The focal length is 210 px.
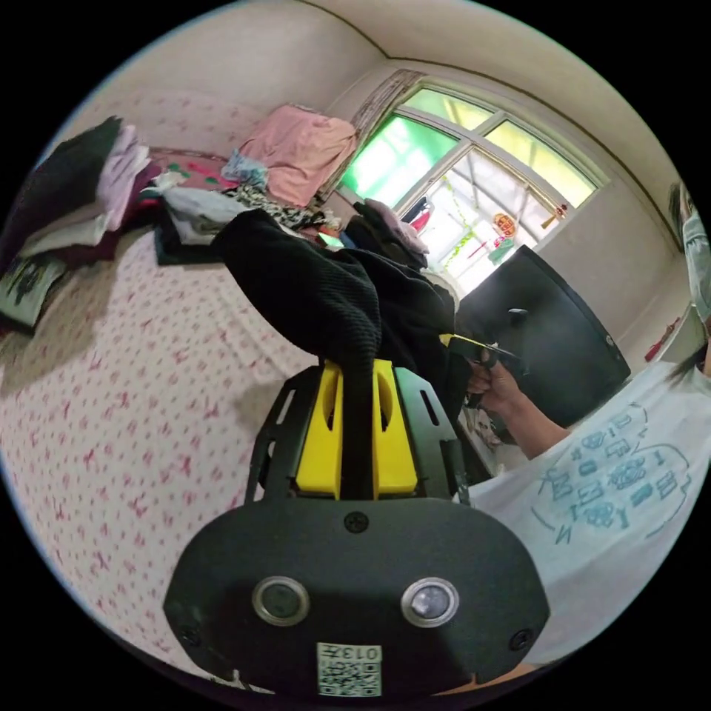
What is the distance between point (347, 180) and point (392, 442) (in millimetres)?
2576

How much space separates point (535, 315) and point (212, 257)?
144.0cm

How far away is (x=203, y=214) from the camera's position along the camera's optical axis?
1.094 feet

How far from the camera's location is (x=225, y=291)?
43.0 centimetres

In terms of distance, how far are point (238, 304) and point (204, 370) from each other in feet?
0.661

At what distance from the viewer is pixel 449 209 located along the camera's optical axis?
326.1 centimetres

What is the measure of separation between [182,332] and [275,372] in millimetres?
205

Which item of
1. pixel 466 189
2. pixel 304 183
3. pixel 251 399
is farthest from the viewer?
pixel 466 189

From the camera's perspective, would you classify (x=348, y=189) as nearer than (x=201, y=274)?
No

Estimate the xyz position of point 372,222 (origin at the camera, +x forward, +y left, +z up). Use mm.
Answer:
(777, -59, 597)

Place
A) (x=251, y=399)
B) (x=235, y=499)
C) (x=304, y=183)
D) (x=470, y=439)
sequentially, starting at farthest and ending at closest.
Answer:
(x=304, y=183) → (x=470, y=439) → (x=251, y=399) → (x=235, y=499)

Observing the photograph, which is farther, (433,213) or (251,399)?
(433,213)

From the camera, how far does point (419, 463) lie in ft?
0.222

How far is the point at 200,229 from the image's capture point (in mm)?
354

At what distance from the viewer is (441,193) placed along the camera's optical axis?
3.166 meters

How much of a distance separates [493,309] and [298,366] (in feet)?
3.841

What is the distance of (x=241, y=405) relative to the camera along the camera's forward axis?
321 millimetres

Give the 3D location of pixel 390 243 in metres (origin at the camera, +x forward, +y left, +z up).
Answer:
(0.788, -0.132, 0.498)

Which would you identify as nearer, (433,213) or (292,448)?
(292,448)

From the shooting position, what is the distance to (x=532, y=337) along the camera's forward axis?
0.899 meters

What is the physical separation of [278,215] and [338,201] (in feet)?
3.131

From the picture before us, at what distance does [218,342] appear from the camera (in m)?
0.353

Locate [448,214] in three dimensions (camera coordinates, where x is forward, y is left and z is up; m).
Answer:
(3.340, -1.789, 2.956)
